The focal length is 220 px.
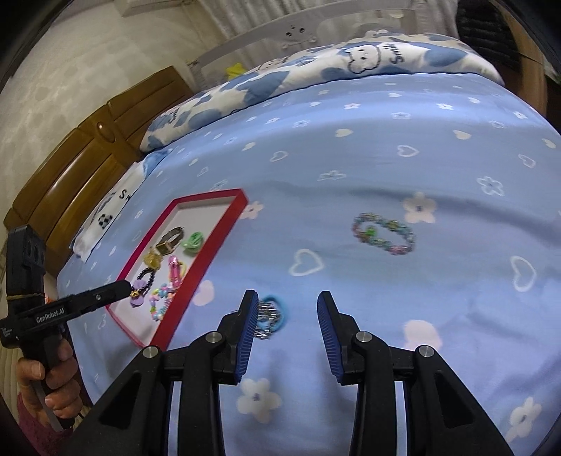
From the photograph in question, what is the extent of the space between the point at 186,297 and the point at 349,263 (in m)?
0.208

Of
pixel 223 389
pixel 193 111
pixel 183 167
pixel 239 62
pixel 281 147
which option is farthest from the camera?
pixel 239 62

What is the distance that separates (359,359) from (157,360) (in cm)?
7.5

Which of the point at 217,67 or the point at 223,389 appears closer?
the point at 223,389

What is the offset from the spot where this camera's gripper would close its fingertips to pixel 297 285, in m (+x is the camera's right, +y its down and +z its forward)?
(0.013, 0.011, 0.097)

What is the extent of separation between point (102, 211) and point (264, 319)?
996 mm

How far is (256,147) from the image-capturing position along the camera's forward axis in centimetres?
49.8

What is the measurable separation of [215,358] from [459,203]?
11.24 inches

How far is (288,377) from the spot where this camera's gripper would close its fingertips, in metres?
0.089

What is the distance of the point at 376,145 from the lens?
0.329m

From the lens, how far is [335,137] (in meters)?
0.392

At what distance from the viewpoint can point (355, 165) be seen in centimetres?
31.5

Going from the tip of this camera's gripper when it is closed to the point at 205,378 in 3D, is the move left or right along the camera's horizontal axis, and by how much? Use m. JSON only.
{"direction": "left", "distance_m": 0.027}

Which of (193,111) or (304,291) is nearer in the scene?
(304,291)

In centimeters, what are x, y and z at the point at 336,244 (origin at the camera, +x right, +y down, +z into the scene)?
(5.9, 0.5, 24.0)

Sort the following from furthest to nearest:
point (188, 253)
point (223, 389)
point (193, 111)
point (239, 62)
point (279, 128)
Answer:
1. point (239, 62)
2. point (193, 111)
3. point (279, 128)
4. point (188, 253)
5. point (223, 389)

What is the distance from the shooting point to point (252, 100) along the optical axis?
0.841m

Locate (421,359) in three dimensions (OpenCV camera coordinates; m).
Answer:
(0.054, 0.047, 0.062)

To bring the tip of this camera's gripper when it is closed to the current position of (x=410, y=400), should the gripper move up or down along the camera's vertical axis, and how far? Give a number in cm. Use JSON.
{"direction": "down", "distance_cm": 2.2}

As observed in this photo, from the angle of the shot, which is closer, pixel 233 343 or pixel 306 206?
pixel 233 343

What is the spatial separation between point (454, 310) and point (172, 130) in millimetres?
1431

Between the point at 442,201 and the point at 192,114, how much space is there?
4.071 feet

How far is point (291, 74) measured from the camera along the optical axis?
0.738 metres

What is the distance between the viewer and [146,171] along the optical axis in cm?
87.3

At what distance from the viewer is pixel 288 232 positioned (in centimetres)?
28.1

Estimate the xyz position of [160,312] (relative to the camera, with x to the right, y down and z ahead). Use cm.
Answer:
(-17.7, 10.3, 25.9)

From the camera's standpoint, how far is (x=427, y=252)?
186 millimetres
